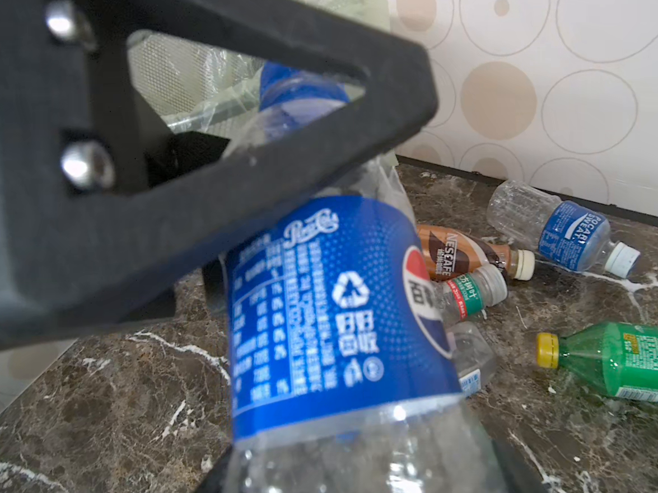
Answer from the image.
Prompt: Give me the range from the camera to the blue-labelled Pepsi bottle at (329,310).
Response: The estimated depth of the blue-labelled Pepsi bottle at (329,310) from the camera is 73 mm.

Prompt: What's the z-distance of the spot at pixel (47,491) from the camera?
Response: The spot at pixel (47,491) sits 438 mm from the camera.

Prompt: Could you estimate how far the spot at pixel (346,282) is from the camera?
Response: The scene depth at the spot at pixel (346,282) is 75 mm.

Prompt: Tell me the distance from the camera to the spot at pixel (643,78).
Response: Looking through the camera, the spot at pixel (643,78) is about 367 mm away.

